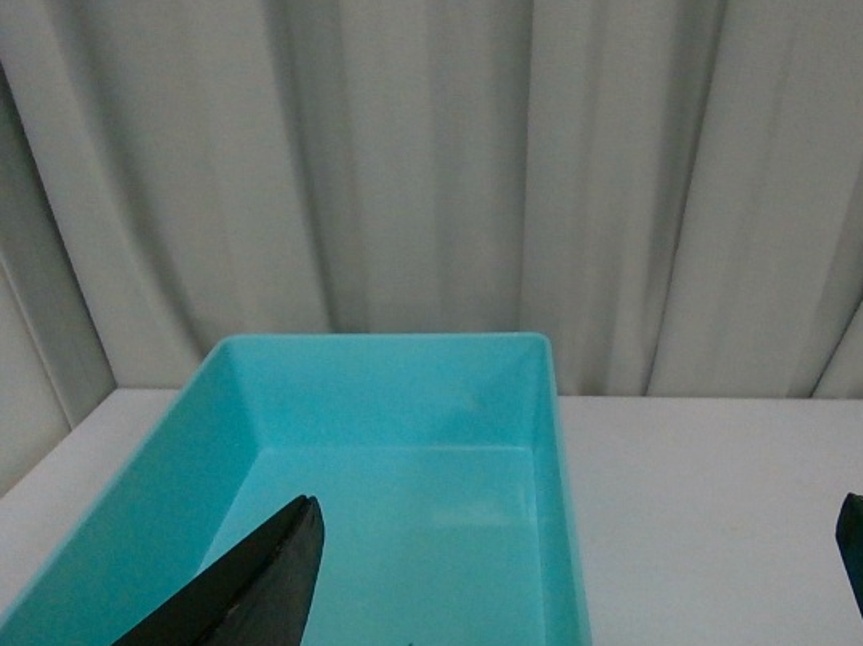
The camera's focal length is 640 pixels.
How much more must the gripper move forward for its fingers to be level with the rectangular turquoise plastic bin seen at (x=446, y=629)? about 0.17 meters
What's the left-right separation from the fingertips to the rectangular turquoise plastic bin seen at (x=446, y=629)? left by 0.05 meters
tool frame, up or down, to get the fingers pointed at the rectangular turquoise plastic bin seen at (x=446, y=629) down
